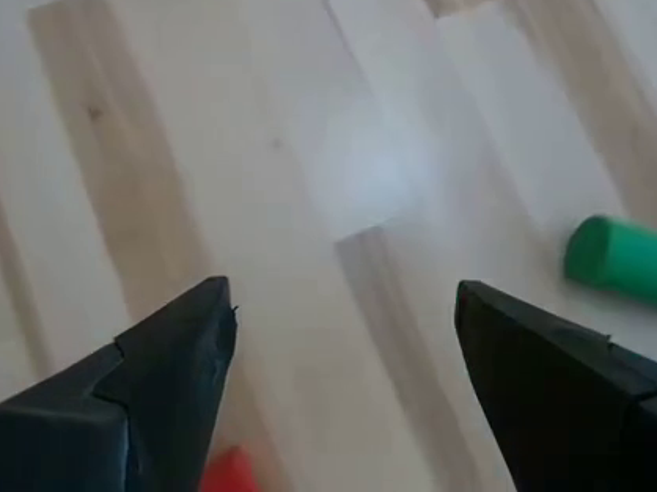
Q1. gripper too close to the green cylinder. which way should it move sideways, left or right?
A) left
B) right
A1. A) left

Q2. If the gripper travels 47 mm the way it's pointing, do its fingertips pass the point level with the green cylinder?
A) No
B) Yes
A2. A) No

